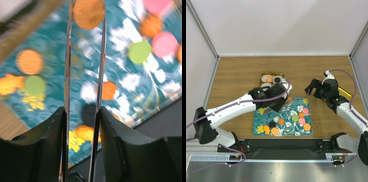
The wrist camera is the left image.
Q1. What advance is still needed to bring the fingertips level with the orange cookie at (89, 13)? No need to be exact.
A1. 5 in

